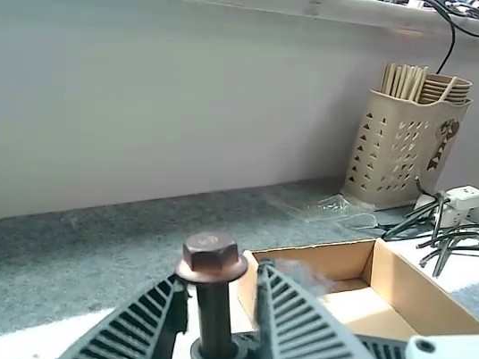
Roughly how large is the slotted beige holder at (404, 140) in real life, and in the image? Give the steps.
True size ~ 15.0 cm
Edges: (380, 208), (418, 104)
Size in the image = sqrt((418 - 380)**2 + (208 - 104)**2) = 111 px
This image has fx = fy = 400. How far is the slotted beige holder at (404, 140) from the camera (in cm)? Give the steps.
Depth = focal length * true size / size in the image = 400 * 15.0 / 111 = 54.1 cm
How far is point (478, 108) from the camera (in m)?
0.739
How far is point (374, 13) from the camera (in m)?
0.522
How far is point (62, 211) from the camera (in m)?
0.482
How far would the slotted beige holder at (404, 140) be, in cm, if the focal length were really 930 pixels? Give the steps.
Depth = focal length * true size / size in the image = 930 * 15.0 / 111 = 125.7 cm
